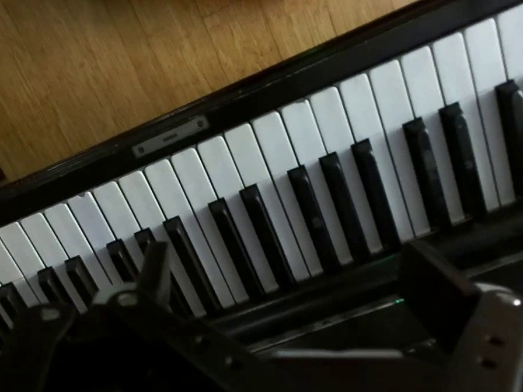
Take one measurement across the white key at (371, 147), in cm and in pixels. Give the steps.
Actual size ≈ 13.7 cm
Edges: (351, 78), (399, 236)
Apparent size = √((399 − 351)² + (236 − 78)²) = 165 px
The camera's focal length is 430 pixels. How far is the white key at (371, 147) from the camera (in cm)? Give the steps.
Distance from the camera = focal length × actual size / apparent size = 430 × 13.7 / 165 = 35.7 cm
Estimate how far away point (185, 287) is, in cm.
38.2
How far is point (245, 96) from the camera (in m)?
0.350
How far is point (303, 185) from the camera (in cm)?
34.2
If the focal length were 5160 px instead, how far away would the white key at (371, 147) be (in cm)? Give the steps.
Distance from the camera = focal length × actual size / apparent size = 5160 × 13.7 / 165 = 428.4 cm
